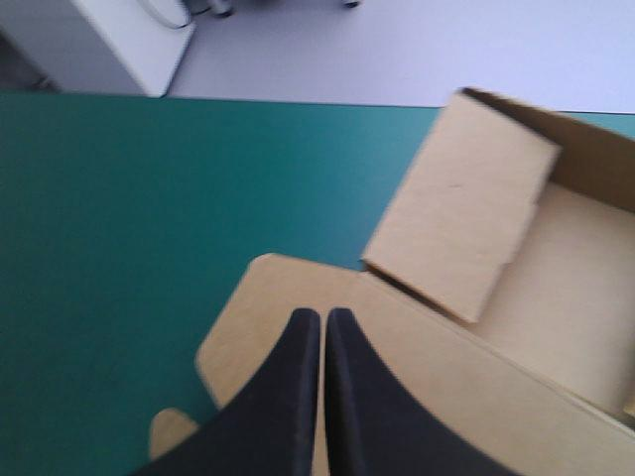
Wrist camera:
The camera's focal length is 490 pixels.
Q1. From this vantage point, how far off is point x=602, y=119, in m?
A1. About 0.546 metres.

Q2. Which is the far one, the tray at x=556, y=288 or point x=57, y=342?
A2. Point x=57, y=342.

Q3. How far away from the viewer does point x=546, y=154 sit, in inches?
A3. It's roughly 17.9 inches from the lens.

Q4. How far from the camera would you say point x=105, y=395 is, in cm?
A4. Somewhere near 50.4 centimetres.

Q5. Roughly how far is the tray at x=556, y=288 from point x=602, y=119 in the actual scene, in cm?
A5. They're about 21.4 centimetres apart.

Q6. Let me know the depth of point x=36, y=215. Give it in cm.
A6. It's 65.4 centimetres away.

